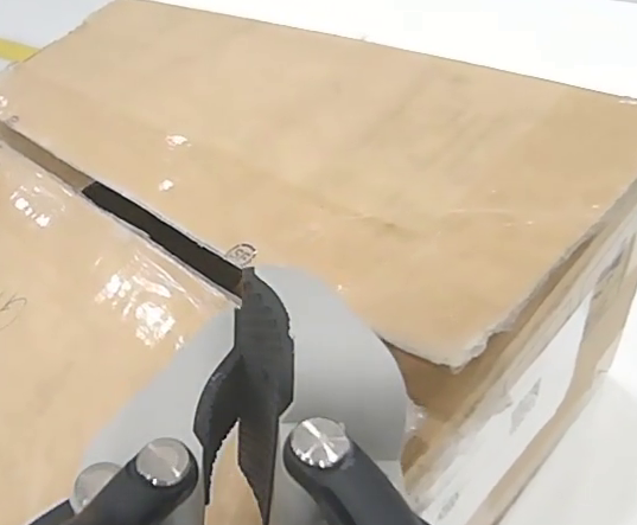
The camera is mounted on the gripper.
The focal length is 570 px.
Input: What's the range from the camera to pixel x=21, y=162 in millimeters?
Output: 257 millimetres.
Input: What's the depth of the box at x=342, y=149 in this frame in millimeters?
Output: 203 millimetres.
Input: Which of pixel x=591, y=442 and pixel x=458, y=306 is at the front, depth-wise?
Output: Pixel x=458, y=306.
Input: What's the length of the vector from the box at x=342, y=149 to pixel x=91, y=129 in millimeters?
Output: 122 millimetres.
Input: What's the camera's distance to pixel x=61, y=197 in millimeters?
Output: 233 millimetres.
